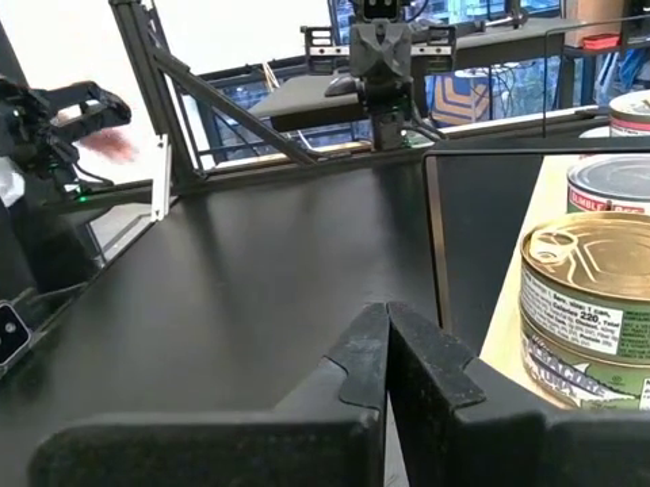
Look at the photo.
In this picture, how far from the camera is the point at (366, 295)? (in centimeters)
Approximately 39.9cm.
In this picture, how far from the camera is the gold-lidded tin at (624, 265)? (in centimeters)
Approximately 18.7cm.
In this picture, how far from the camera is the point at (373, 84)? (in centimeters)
Approximately 67.0cm.
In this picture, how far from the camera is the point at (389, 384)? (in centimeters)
Approximately 8.9cm.
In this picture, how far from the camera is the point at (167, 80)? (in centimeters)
Approximately 74.0cm.
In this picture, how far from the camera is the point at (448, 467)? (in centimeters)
Approximately 6.0cm.
